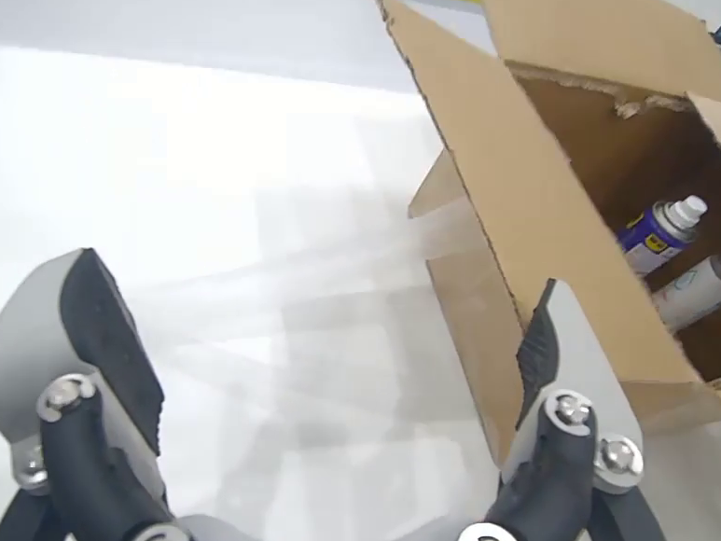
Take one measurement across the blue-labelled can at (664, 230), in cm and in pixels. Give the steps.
Real size ≈ 4.4 cm
Endpoints: (648, 208), (680, 251)
Apparent size = √((680 - 648)² + (251 - 208)²) = 54 px
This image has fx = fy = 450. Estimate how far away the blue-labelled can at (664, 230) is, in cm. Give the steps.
Depth = focal length · real size / apparent size = 450 · 4.4 / 54 = 36.7 cm
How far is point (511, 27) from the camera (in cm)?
31.2
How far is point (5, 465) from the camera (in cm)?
23.3
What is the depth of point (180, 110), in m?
0.428
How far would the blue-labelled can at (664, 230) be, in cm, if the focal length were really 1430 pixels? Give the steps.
Depth = focal length · real size / apparent size = 1430 · 4.4 / 54 = 116.5 cm
